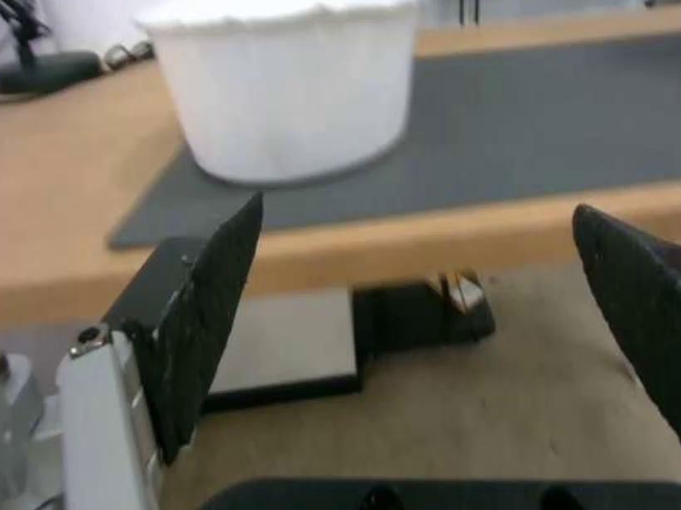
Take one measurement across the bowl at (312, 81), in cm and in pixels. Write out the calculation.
Actual span ≈ 18.2 cm
Opposite edges: (170, 93), (411, 74)
Span in the image = √((411 − 170)² + (93 − 74)²) = 242 px
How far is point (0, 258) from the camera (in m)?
0.260
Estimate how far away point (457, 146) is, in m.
0.333
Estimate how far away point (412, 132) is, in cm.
36.1
